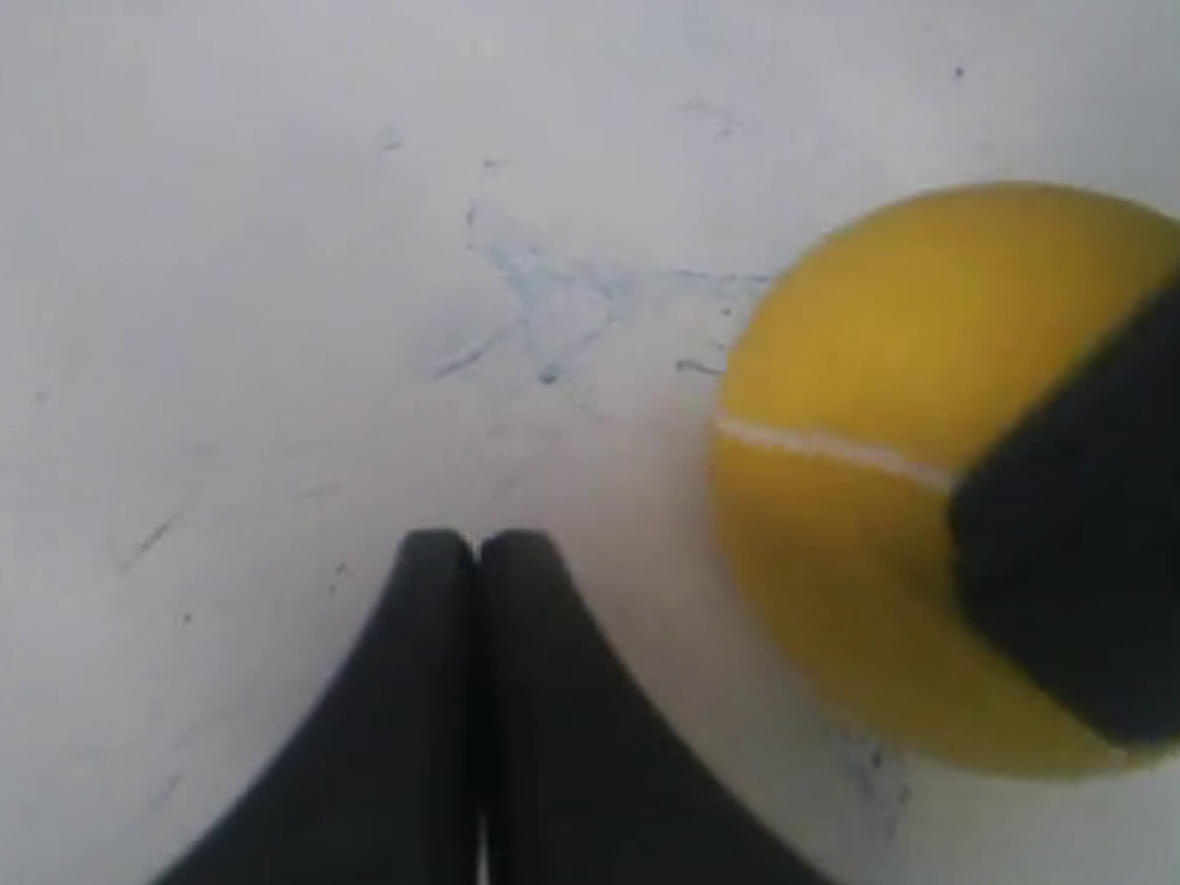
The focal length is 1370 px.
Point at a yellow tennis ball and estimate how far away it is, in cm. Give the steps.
Location: (919, 329)
Endpoints: (902, 745), (977, 188)
Size in pixels = sqrt((977 - 902)^2 + (745 - 188)^2) = 562 px
Actual size: about 4.9 cm
Distance from the camera = focal length * actual size / size in pixels = 1370 * 4.9 / 562 = 11.9 cm
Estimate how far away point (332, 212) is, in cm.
16.7
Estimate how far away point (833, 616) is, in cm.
11.9
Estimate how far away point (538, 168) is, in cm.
17.8
